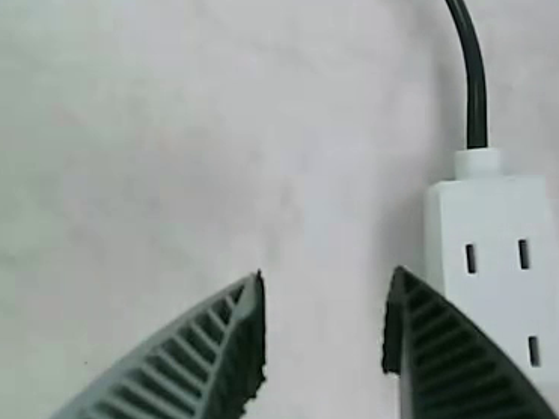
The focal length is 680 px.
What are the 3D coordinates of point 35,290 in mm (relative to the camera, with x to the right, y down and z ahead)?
(-65, 21, 187)

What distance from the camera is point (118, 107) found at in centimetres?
18.3

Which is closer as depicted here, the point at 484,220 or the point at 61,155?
the point at 484,220

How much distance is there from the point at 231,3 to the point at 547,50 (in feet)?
0.271

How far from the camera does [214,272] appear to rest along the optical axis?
7.11 inches

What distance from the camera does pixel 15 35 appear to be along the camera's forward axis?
0.187m

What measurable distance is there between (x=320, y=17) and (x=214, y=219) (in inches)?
2.36

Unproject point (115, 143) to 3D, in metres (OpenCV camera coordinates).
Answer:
(-0.044, -0.018, 0.184)

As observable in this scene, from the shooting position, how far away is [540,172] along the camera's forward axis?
0.170 metres

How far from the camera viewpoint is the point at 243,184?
0.179 m

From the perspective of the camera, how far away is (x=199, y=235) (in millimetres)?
181

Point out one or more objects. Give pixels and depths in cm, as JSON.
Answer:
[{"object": "outlet socket", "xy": [496, 273], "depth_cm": 15.3}]

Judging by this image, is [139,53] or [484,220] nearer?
[484,220]

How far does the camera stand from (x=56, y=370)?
0.186m

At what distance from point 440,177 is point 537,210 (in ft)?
0.092

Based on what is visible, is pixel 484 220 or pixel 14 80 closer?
pixel 484 220

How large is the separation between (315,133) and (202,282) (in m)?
0.049

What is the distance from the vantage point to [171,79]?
181mm
